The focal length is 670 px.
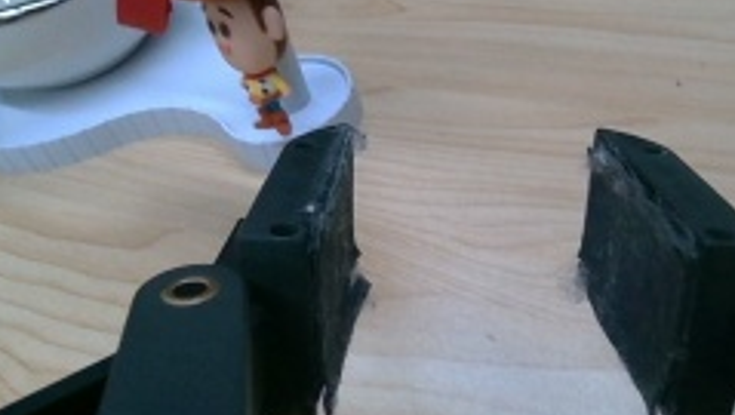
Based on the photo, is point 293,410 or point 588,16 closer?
point 293,410

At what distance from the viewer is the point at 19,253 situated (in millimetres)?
279

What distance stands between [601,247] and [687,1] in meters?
0.24

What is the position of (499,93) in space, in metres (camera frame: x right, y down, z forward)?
(0.056, -0.048, 0.275)

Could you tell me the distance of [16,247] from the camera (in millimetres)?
282

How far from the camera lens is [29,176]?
12.38 inches

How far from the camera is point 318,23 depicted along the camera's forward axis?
347 millimetres

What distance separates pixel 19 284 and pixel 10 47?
0.329 ft

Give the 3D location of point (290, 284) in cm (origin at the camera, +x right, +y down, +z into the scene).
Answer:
(-0.8, 0.8, 7.6)

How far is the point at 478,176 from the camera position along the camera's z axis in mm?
247

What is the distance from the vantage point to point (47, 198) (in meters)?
0.30

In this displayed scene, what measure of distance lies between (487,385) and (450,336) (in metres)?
0.02

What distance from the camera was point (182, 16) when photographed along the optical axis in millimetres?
358

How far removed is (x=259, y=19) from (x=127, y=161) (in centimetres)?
12.5

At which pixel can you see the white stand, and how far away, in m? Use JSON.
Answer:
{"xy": [127, 121], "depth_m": 0.307}

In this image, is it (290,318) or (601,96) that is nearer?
(290,318)

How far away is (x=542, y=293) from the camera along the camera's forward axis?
208 millimetres

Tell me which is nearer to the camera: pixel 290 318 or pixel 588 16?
pixel 290 318

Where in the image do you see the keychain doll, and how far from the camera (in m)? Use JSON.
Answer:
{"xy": [244, 35], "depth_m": 0.213}
